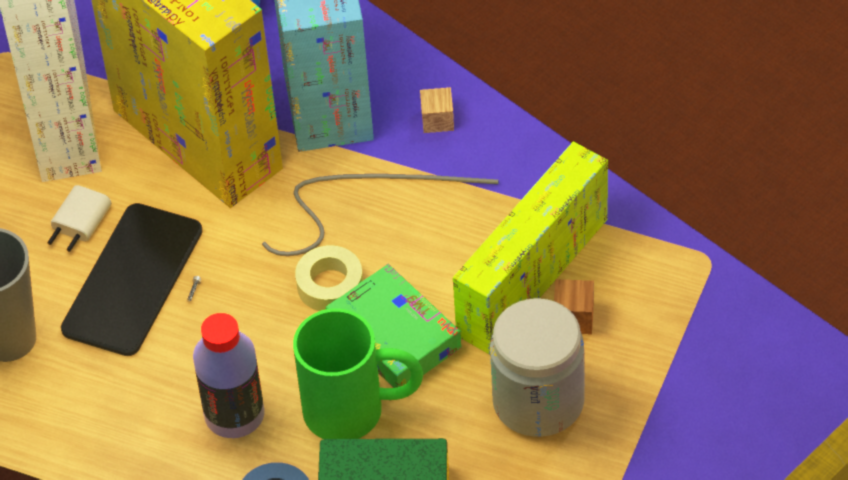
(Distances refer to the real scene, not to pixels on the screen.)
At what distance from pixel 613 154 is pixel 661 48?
17.3cm

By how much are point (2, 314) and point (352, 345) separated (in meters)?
0.289

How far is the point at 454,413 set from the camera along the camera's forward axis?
2.448 m

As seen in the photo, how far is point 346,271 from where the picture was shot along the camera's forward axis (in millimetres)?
2528

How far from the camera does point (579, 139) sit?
348.3cm

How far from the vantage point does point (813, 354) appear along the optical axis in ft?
8.098

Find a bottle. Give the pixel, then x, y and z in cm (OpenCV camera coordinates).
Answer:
(228, 378), at (-15.7, 11.1, 237.5)

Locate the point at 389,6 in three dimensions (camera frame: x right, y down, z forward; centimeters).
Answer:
(-4.2, -28.6, 362.2)

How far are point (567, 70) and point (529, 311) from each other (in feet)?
3.922

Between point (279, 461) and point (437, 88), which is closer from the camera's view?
point (279, 461)

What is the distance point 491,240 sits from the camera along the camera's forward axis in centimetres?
244.8

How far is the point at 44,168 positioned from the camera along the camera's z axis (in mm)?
2600

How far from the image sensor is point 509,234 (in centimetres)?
245.1

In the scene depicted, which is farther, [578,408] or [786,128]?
[786,128]

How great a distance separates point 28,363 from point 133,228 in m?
0.157

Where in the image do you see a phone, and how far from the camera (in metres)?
(131, 279), 2.536 metres

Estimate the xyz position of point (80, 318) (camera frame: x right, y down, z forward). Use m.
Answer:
(-0.292, 0.067, 2.514)

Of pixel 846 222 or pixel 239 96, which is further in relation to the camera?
pixel 846 222

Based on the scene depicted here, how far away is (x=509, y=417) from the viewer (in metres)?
2.416
